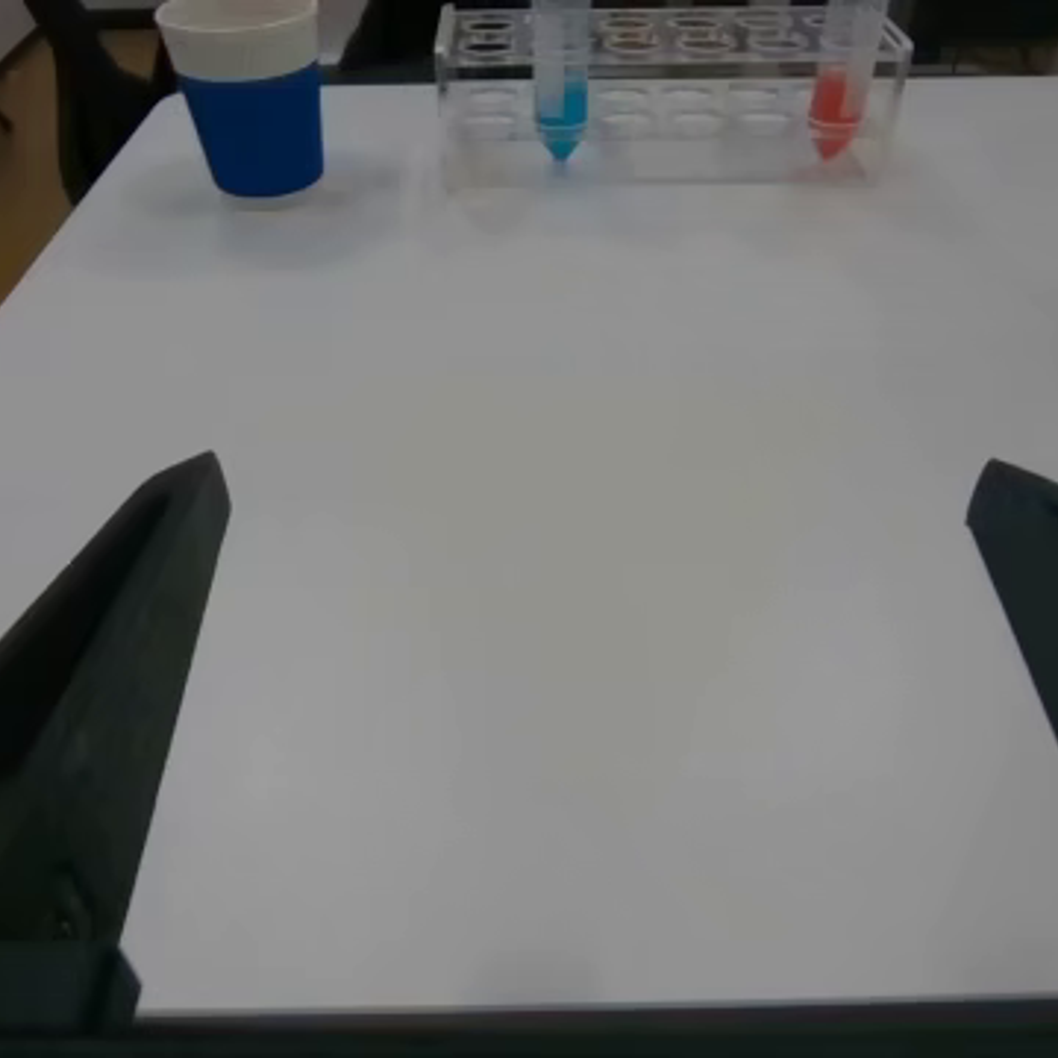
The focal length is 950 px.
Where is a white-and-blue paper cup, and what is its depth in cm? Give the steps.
Position in the image: (242, 42)
Opposite edges: (190, 101), (319, 95)
Span in the image = sqrt((319 - 190)^2 + (101 - 95)^2) = 129 px
Real span: about 6.2 cm
Distance from the camera = focal length * real span / span in the image = 950 * 6.2 / 129 = 45.7 cm
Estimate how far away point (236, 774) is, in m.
0.255
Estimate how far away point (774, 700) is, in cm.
27.1
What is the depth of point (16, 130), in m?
2.481
